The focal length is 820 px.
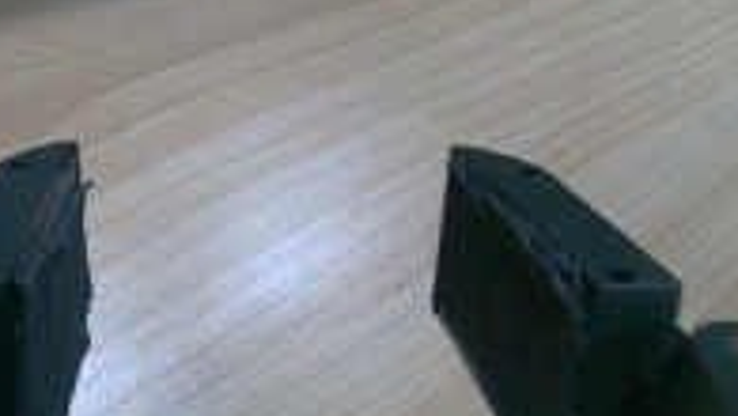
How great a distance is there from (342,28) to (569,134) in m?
0.071

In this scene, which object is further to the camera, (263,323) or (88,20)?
(88,20)

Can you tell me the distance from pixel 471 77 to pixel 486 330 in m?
0.152

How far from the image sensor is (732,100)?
29.5 centimetres

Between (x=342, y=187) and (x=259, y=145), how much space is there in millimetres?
22

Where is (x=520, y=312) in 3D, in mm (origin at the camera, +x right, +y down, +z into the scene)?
(16, 11, 94)

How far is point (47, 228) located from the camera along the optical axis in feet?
0.278

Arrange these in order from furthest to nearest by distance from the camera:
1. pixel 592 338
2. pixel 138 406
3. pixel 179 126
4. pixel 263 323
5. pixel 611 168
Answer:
pixel 611 168 > pixel 179 126 > pixel 263 323 > pixel 138 406 > pixel 592 338

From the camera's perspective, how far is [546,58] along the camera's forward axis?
0.265 meters

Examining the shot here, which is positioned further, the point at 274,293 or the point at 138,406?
the point at 274,293

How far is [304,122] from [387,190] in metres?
0.027

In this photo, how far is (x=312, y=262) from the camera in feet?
0.597

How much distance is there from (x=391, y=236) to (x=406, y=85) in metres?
0.053

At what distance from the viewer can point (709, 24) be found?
0.320 m

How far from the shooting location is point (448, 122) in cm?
22.9

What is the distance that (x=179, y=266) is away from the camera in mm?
167

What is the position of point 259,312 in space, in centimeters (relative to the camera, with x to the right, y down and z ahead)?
(-2.3, 2.2, 16.9)

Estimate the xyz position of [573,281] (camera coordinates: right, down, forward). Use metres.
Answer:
(0.019, 0.007, 0.085)

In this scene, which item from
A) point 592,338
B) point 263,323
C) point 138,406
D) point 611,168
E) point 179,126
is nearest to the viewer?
point 592,338

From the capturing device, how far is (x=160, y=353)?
15.4 centimetres

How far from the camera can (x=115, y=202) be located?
6.63 inches

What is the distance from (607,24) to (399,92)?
3.89 inches
